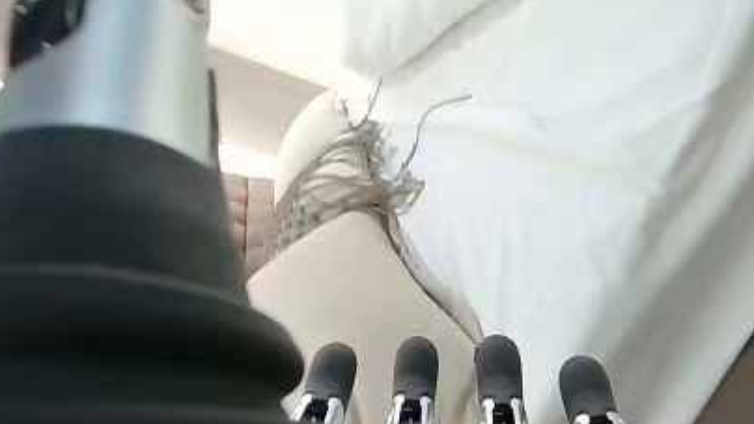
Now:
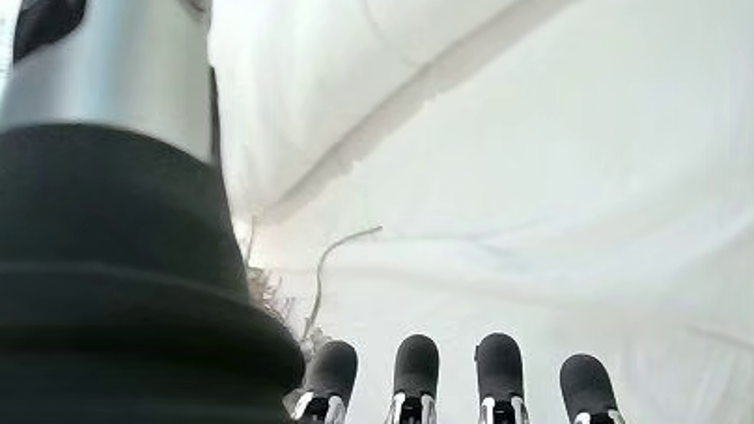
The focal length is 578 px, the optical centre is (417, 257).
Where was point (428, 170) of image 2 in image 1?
[513, 55]
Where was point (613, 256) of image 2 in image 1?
[599, 129]
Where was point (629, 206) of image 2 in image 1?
[619, 96]
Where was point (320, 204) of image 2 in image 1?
[433, 73]
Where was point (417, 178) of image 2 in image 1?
[504, 60]
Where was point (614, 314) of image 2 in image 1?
[587, 167]
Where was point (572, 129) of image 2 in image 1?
[606, 37]
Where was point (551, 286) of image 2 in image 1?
[560, 147]
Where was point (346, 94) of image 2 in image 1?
out of view
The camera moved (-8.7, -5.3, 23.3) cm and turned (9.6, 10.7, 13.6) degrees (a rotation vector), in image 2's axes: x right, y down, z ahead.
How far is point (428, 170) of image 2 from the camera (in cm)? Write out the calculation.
In image 1: (513, 55)
Lens distortion: small
Without the rotation = (513, 55) rotated by (-9.6, -10.7, -13.6) degrees = (367, 156)
Disparity in x = 367 - 428 = -61 px
Pixels from centre = 367 - 417 = -50 px
Depth = (focal length * move right - pixels from centre * move ahead) / disparity = (578 * (-8.7) - (-50) * 23.3) / (-61) = (-5028.6 - (-1165)) / (-61) = -3863.6 / (-61) = 63.3 cm
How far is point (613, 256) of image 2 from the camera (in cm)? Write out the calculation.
In image 1: (599, 129)
Lens distortion: small
Without the rotation = (599, 129) rotated by (-9.6, -10.7, -13.6) degrees = (462, 206)
Disparity in x = 462 - 613 = -151 px
Pixels from centre = 462 - 417 = 45 px
Depth = (focal length * move right - pixels from centre * move ahead) / disparity = (578 * (-8.7) - 45 * 23.3) / (-151) = (-5028.6 - 1048.5) / (-151) = -6077.1 / (-151) = 40.2 cm
